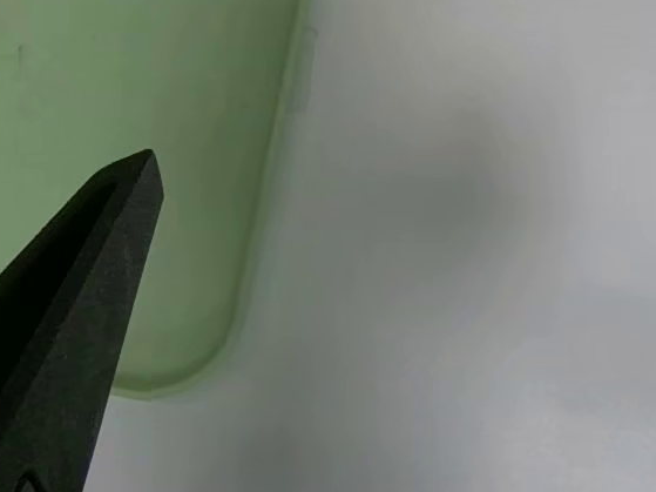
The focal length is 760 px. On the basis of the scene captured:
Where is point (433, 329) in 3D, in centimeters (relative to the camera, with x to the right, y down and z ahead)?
(3.7, 2.9, 26.5)

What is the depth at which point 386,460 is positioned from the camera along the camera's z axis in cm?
26.3

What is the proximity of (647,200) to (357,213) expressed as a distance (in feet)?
0.335

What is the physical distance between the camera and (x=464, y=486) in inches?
10.17

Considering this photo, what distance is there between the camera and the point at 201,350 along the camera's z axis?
27.6 cm

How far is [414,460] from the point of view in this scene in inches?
10.30

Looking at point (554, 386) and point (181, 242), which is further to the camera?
point (181, 242)

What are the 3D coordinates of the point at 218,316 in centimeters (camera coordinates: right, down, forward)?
(-3.8, 2.5, 27.6)

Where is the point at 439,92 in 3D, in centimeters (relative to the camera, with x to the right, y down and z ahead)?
(4.1, -5.6, 27.3)

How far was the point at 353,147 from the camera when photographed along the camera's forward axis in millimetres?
275

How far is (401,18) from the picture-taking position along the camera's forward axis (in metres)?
0.278

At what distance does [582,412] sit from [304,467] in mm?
97

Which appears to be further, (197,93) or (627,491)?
(197,93)

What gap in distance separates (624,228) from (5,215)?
0.225 meters

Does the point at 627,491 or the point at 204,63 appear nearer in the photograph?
the point at 627,491

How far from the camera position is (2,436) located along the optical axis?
0.237 ft

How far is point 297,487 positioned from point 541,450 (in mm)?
84

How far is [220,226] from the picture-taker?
27.9 cm

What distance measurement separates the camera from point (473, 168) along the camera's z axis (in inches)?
10.57

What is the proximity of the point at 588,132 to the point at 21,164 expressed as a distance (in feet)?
0.687

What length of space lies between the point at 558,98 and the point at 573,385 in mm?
101
